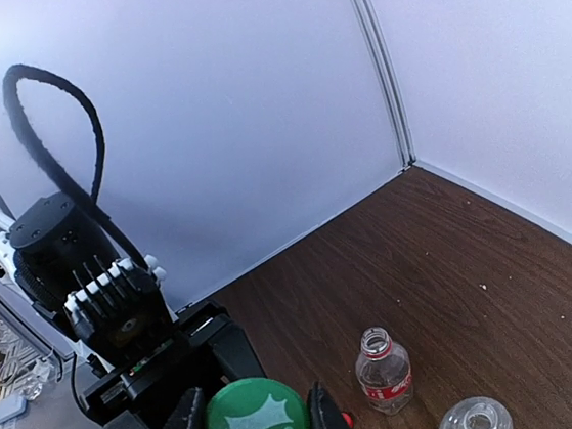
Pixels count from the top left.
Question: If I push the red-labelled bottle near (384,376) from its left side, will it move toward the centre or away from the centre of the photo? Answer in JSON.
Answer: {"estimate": "away from the centre"}

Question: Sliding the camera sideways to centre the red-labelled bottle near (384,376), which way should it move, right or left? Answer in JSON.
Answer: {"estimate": "right"}

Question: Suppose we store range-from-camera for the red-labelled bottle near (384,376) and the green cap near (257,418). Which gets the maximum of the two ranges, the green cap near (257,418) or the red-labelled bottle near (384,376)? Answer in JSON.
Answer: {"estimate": "the red-labelled bottle"}

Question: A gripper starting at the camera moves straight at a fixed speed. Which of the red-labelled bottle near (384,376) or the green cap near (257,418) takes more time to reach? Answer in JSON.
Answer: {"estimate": "the red-labelled bottle"}

